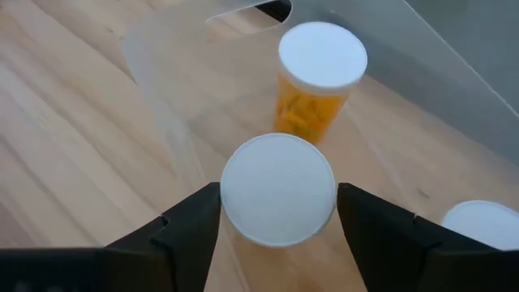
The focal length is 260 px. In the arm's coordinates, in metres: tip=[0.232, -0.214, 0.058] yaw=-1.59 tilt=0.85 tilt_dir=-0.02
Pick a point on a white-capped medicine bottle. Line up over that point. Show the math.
White-capped medicine bottle: pixel (278, 189)
Going straight down, the gripper lands at: (283, 191)
Offset right in the image ~ -0.002 m
Offset up in the image ~ -0.001 m
Image right, in the arm's axes = (cos(yaw), sin(yaw)) = (cos(-1.59), sin(-1.59)) = (-0.019, -1.000)
Image up, in the arm's axes = (-sin(yaw), cos(yaw)) = (1.000, -0.019)
Move = offset right * image right + offset up * image up = -0.002 * (-0.019, -1.000) + (-0.001) * (1.000, -0.019) = (-0.001, 0.002) m
Goal = tip + move = (0.232, -0.214) + (-0.001, 0.002) = (0.231, -0.212) m
Distance to move = sqrt((-0.001)**2 + 0.002**2) = 0.002 m
Lined up already (within 0.02 m)? 0.002 < 0.02, so yes
